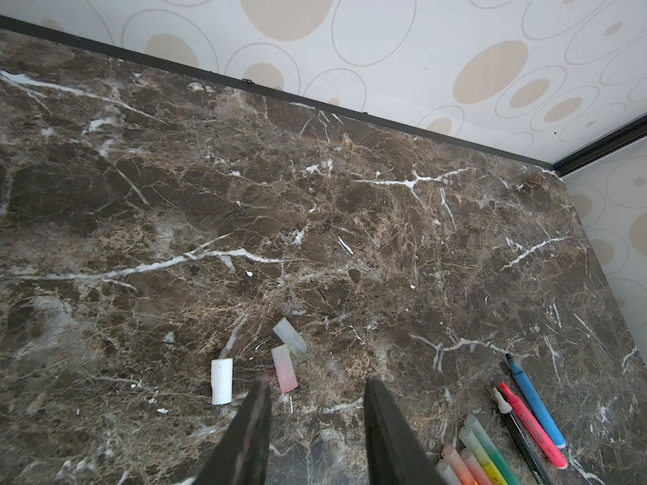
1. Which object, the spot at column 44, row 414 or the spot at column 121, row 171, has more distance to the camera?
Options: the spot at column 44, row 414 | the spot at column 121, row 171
the spot at column 121, row 171
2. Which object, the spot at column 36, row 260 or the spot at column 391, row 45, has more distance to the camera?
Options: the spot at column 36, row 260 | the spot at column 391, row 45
the spot at column 391, row 45
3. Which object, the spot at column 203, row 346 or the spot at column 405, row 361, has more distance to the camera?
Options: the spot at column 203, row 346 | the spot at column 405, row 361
the spot at column 405, row 361
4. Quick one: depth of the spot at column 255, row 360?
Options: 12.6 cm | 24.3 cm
24.3 cm
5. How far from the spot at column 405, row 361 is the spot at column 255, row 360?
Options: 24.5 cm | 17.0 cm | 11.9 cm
17.0 cm
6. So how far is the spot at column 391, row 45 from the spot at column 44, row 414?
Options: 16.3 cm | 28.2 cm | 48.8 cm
48.8 cm
